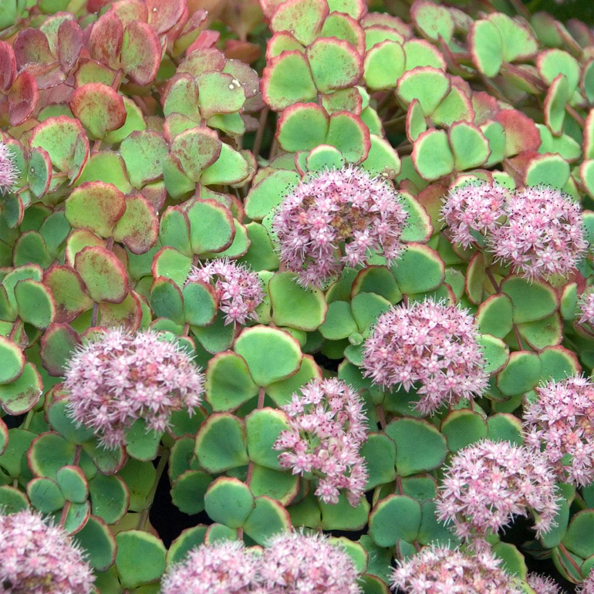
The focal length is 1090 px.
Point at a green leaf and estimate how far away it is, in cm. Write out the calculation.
Pixel: (268, 353)
Opposite edges: (238, 336), (297, 369)
Span in the image = √((297 − 238)² + (369 − 336)²) = 68 px
Real span ≈ 2.3 cm
Depth = focal length × real span / span in the image = 1090 × 2.3 / 68 = 36.9 cm
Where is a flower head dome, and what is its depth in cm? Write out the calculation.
Pixel: (129, 384)
Opposite edges: (70, 392), (200, 373)
Span in the image = √((200 − 70)² + (392 − 373)²) = 131 px
Real span ≈ 4.1 cm
Depth = focal length × real span / span in the image = 1090 × 4.1 / 131 = 34.1 cm
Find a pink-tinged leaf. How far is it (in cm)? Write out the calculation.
Pixel: (63, 144)
Opposite edges: (45, 120), (82, 170)
Span in the image = √((82 − 45)² + (170 − 120)²) = 62 px
Real span ≈ 2.3 cm
Depth = focal length × real span / span in the image = 1090 × 2.3 / 62 = 40.4 cm
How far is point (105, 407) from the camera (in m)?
0.34
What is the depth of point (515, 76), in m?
0.46
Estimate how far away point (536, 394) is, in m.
0.38
